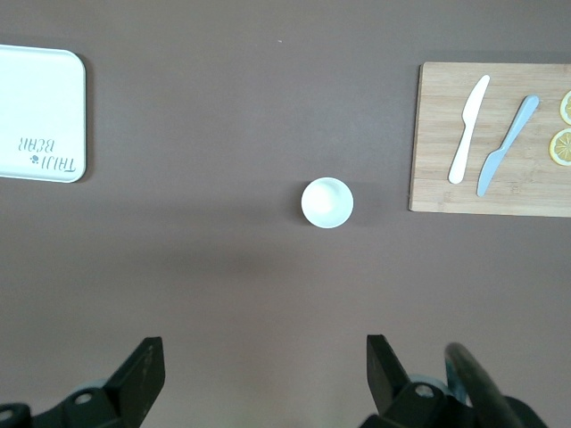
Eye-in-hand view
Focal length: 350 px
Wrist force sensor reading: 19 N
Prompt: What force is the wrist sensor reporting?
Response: The wrist force sensor reports 19 N.

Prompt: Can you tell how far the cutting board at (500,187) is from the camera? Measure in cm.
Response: roughly 57 cm

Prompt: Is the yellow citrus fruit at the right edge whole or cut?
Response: Cut into slices

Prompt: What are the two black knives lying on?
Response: The knives aren't black; one is white and the other is pale blue, and they lie on a wooden board.

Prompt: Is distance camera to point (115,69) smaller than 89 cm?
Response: yes

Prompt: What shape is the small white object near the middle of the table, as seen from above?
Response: Round

